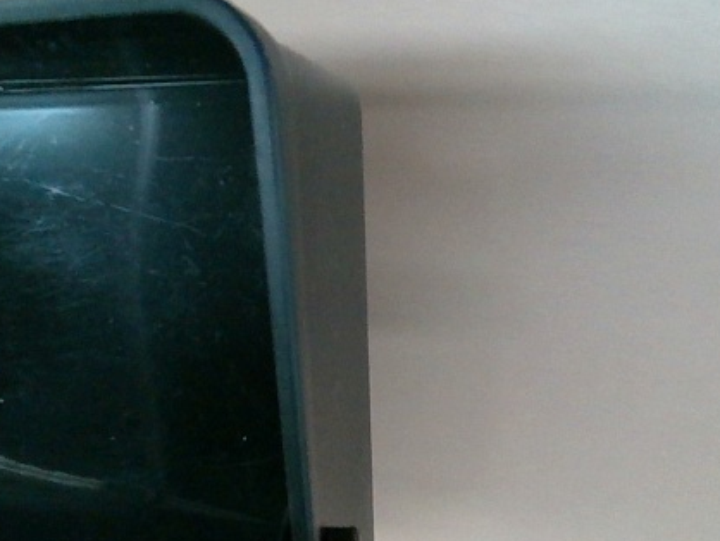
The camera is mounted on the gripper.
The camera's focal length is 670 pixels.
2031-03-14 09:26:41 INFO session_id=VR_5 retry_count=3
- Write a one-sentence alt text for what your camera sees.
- Close-up of the rounded corner of a dark, tray-like object against a pale, plain background.
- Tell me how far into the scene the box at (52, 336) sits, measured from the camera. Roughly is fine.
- 23 cm.
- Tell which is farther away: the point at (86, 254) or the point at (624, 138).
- The point at (624, 138).
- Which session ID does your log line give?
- VR_5
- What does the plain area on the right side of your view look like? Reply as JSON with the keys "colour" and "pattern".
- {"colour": "pale pinkish grey", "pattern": "plain"}
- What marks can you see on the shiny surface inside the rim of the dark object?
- Light scratches and scuffs
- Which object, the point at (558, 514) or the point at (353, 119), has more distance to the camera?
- The point at (558, 514).
